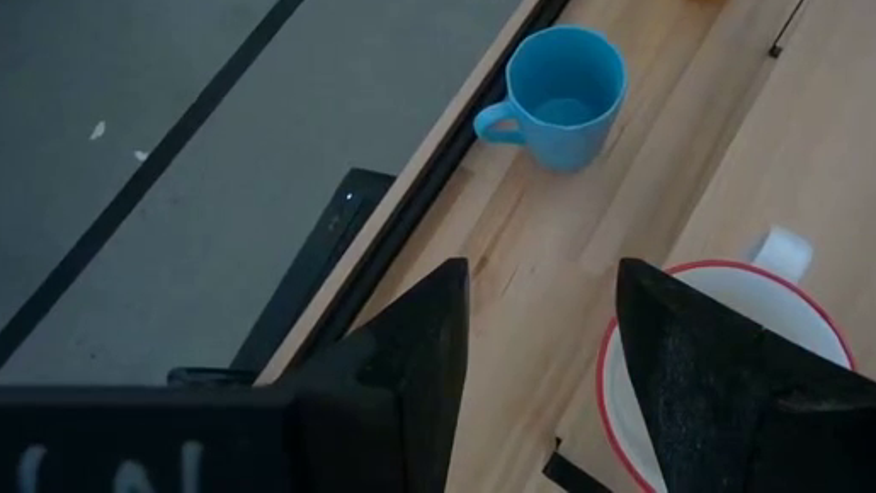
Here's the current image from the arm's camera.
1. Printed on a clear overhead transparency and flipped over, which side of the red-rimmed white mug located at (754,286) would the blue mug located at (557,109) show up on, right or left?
right
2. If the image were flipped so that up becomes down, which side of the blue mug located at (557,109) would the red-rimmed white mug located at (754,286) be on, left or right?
right
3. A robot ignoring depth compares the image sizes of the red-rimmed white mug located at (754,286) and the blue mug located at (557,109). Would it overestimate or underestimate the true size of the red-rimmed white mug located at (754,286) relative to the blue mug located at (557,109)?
overestimate
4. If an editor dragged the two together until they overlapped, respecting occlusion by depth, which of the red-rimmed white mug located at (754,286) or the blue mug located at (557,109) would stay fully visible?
the red-rimmed white mug
